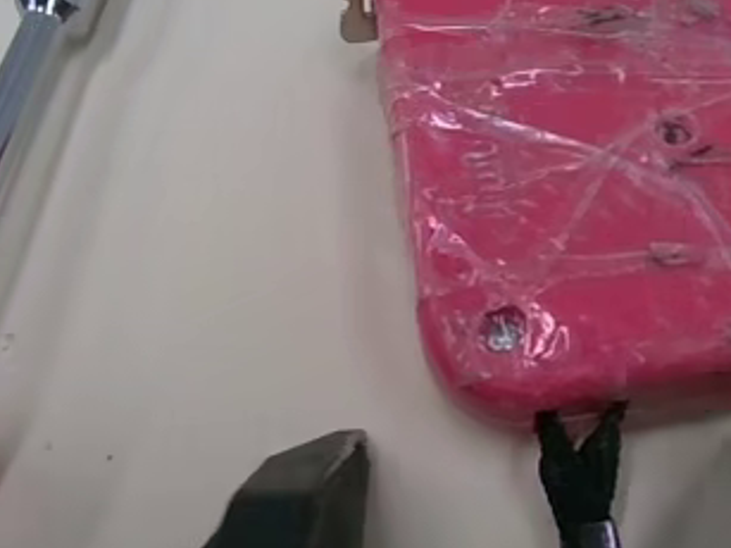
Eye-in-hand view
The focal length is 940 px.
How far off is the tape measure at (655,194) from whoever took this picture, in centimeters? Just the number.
9.8
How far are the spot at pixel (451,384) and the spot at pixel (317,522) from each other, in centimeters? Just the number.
2.0
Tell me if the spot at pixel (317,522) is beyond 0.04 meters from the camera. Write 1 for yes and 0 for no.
1
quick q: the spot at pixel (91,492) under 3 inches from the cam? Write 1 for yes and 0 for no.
0
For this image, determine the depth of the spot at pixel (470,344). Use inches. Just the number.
3.7
